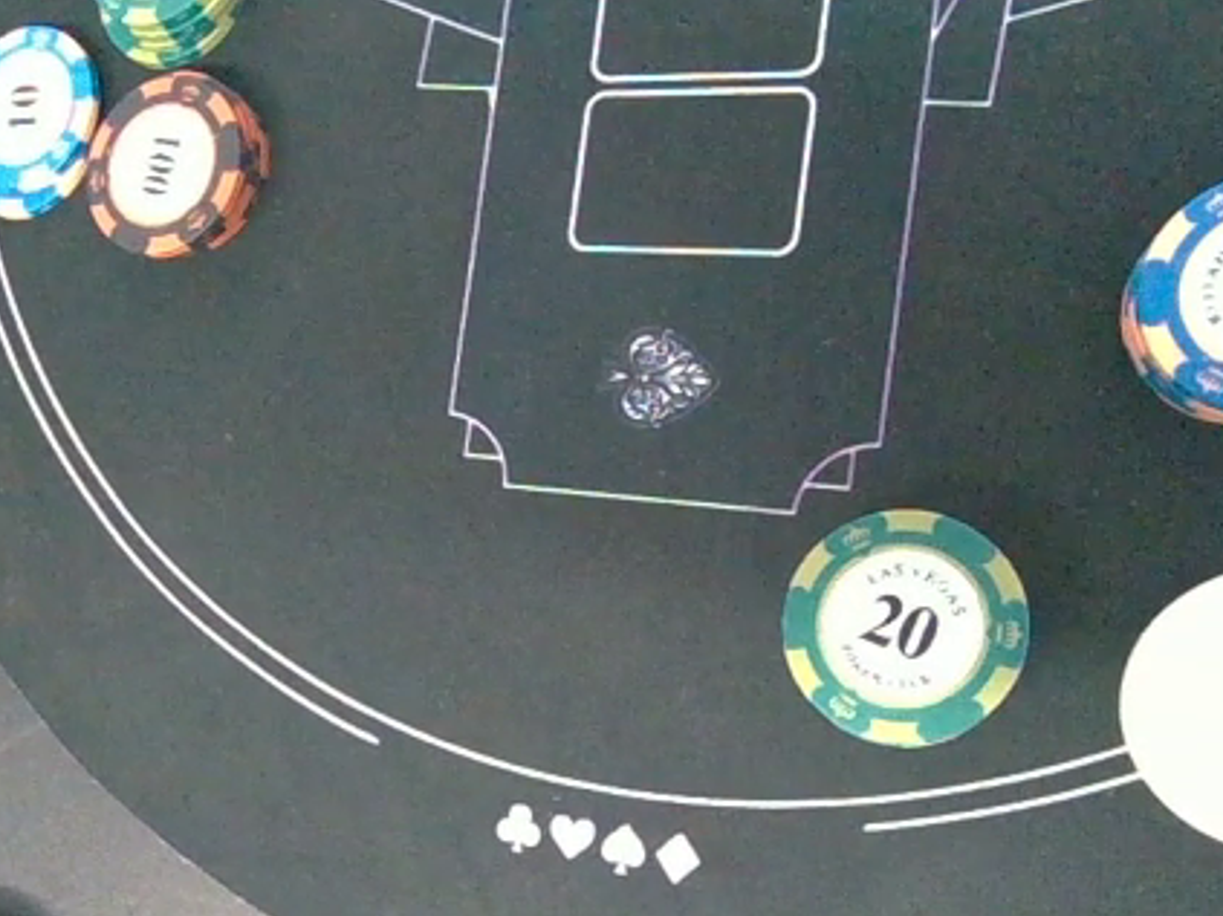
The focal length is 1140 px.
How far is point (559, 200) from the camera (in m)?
0.233
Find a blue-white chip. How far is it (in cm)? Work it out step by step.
Pixel: (30, 93)
Opposite edges: (28, 27), (28, 218)
Span in pixels = 218 - 27 = 191 px
Actual span ≈ 4.6 cm
Depth = focal length * actual span / span in pixels = 1140 * 4.6 / 191 = 27.5 cm
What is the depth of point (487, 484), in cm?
23.5
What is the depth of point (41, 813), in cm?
27.0
